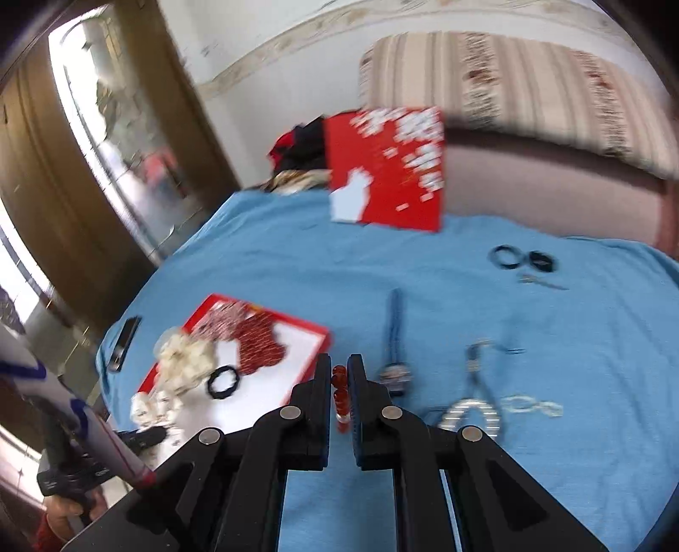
Judging by eye, point column 307, row 105 is 76.1 cm from the camera.
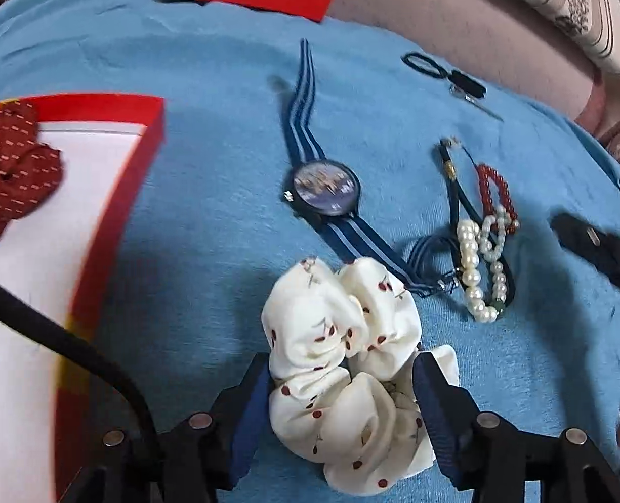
Judging by eye, point column 424, row 272 is 16.0 cm from the camera.
